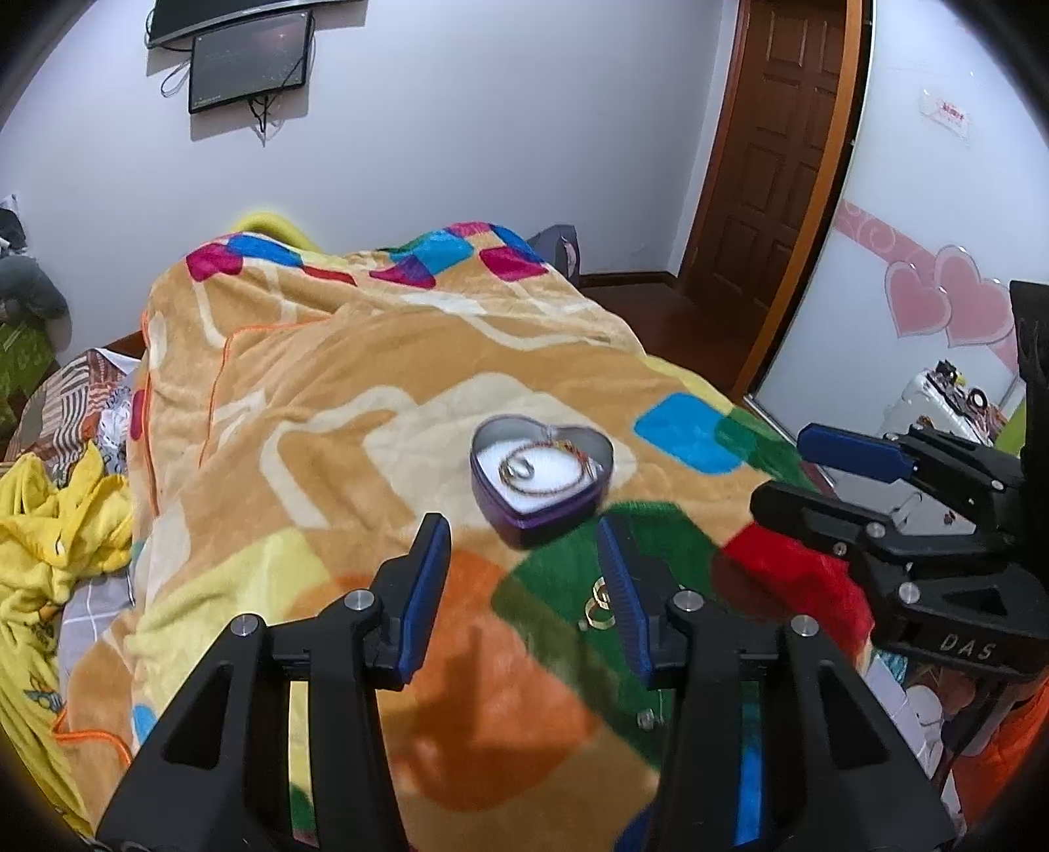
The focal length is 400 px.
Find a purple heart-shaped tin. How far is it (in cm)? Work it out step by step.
Position in the image: (569, 513)
Edge pixels: (471, 473), (604, 495)
Apparent size = sqrt((604 - 471)^2 + (495 - 473)^2) = 135 px
Real size: about 8.9 cm
Distance from the camera = focal length * real size / apparent size = 400 * 8.9 / 135 = 26.4 cm
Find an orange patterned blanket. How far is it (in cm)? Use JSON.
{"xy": [368, 367], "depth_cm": 34.0}
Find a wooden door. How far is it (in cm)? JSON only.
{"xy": [781, 158], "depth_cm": 127.5}
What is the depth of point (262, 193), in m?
0.97
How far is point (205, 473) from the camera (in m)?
0.28
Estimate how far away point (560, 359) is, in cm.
41.2
